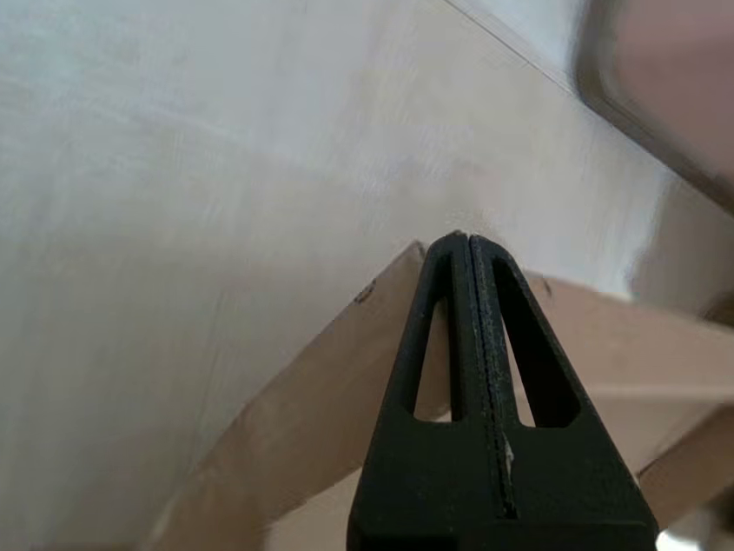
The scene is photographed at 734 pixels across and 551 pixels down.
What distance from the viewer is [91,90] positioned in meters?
0.359

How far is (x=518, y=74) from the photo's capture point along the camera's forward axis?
53.7 centimetres

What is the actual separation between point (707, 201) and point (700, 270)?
0.100 metres

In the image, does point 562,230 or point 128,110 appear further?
point 562,230

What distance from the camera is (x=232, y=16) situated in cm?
39.3

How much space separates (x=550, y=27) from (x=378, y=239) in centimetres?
28.8

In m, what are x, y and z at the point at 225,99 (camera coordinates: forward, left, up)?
(0.399, 0.096, 0.121)

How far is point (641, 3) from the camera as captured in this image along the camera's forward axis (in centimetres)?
54.2

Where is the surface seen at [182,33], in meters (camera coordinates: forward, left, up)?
(0.379, 0.119, 0.157)

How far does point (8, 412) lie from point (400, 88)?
0.358 m

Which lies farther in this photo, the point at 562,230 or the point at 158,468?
the point at 562,230

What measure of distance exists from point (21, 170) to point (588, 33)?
531 mm

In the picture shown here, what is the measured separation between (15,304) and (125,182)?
9.7 cm

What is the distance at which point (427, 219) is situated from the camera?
0.499m

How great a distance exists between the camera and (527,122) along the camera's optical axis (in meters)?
0.554

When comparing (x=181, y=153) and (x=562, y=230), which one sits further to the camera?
(x=562, y=230)

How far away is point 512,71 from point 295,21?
225 millimetres

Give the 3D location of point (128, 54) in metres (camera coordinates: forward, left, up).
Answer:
(0.366, 0.148, 0.138)

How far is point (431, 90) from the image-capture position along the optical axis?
484mm

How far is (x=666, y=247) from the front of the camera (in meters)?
0.720

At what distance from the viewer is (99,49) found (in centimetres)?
35.8
